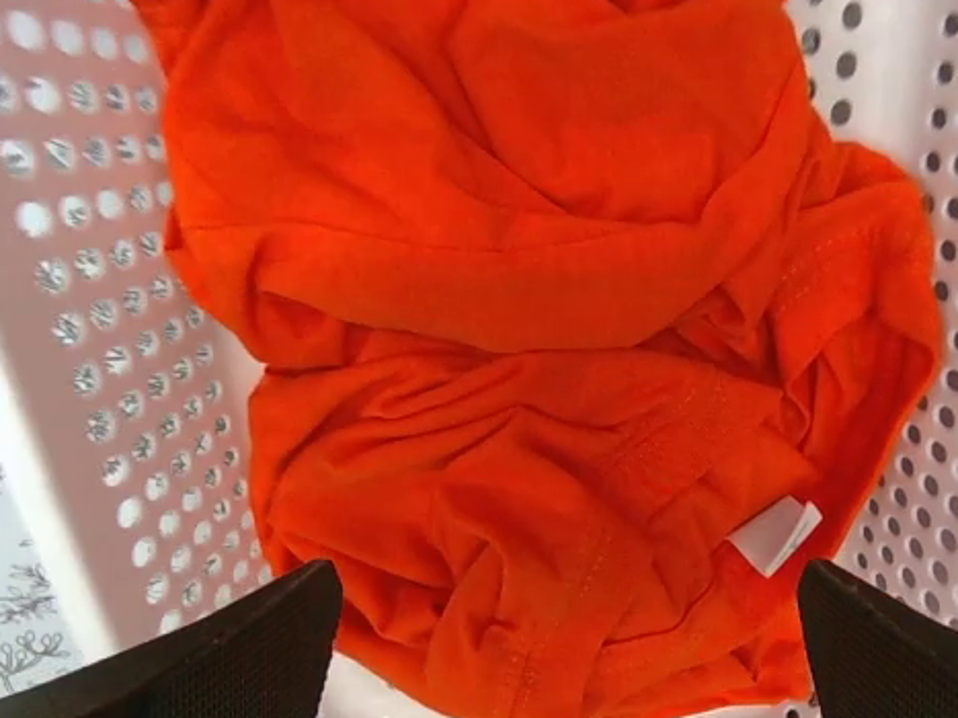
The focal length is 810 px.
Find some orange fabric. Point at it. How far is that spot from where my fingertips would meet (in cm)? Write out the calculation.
Where the fingertips would meet: at (567, 574), depth ~ 14.9 cm
Orange fabric: at (563, 277), depth ~ 19.6 cm
Forward = object depth - fingertip depth = 19.6 - 14.9 = 4.7 cm
Right of the fingertips ~ -0.2 cm
Down from the fingertips ~ -6.6 cm
Total distance = sqrt(forward**2 + right**2 + down**2) = sqrt(4.7**2 + (-0.2)**2 + (-6.6)**2) = 8.1 cm
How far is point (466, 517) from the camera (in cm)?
21.9
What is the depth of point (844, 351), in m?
0.238
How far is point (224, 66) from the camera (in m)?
0.190
